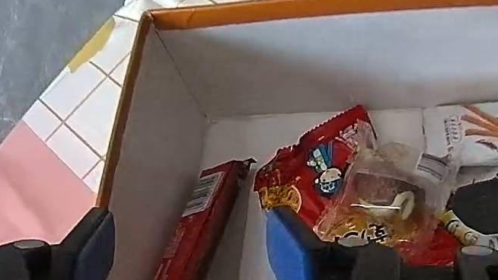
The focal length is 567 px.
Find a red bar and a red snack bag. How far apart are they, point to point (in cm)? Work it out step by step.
Red bar: pixel (188, 246), depth ≈ 27.2 cm
Red snack bag: pixel (308, 177), depth ≈ 29.4 cm
Gap across the image ≈ 7.2 cm
Depth gap = 29.4 − 27.2 = 2.2 cm
Distance = √(gap across the image² + depth gap²) = √(7.2² + 2.2²) = 7.5 cm
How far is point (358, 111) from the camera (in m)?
0.315
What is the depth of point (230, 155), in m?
0.342
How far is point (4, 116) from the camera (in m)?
1.025
